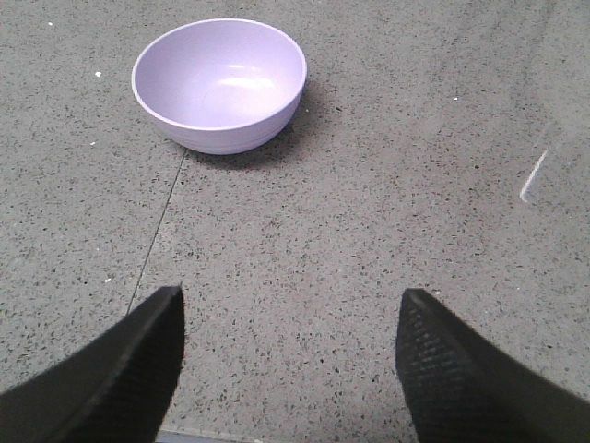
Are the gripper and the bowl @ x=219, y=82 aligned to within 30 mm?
no

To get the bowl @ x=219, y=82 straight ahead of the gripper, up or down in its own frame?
up

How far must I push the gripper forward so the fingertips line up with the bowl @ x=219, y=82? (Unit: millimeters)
317 mm

